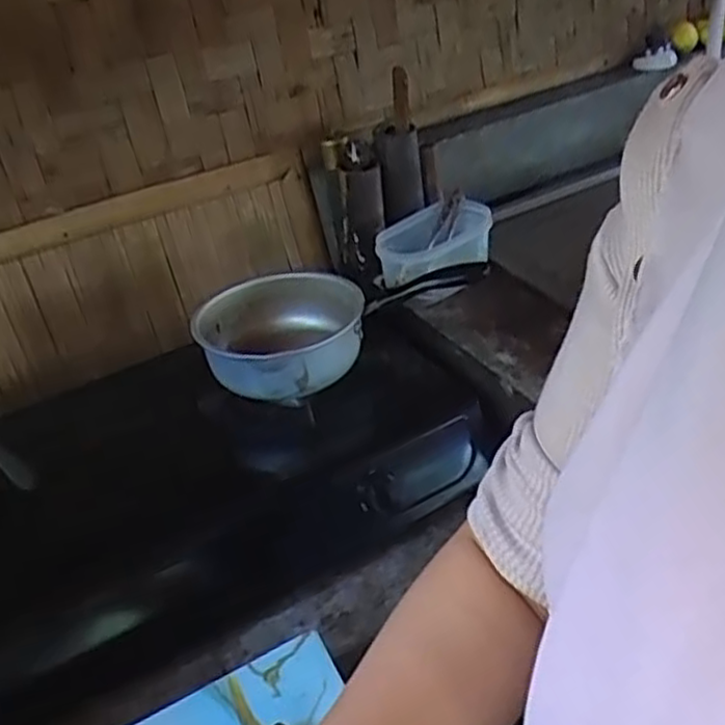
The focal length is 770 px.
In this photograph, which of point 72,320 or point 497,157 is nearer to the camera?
point 72,320

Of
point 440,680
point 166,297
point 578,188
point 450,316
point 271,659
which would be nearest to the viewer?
point 440,680

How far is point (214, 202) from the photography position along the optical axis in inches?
40.08

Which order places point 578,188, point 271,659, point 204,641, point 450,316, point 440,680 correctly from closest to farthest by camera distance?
point 440,680 < point 271,659 < point 204,641 < point 450,316 < point 578,188

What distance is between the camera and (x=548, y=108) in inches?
48.46

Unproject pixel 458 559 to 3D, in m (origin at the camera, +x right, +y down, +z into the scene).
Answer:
(0.046, 0.095, 0.370)

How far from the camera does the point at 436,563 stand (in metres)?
0.38

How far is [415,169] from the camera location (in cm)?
102.9

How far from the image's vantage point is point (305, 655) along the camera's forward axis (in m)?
0.61

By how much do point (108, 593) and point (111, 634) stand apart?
52 mm

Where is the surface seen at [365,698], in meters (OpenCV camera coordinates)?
(0.001, 0.145, 0.331)

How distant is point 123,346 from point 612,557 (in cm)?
98.3

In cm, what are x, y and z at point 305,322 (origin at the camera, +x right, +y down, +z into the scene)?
(-6.8, -4.8, 92.4)

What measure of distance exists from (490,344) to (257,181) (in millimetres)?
406

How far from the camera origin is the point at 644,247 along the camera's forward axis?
264 millimetres

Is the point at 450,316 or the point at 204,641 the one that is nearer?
the point at 204,641

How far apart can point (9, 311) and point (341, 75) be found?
550mm

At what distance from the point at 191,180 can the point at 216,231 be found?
0.07 metres

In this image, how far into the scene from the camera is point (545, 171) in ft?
4.01

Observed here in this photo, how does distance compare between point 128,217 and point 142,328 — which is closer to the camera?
point 128,217

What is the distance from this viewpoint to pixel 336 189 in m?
1.04

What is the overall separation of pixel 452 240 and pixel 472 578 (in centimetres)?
70.6

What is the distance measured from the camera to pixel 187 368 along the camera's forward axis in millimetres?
877
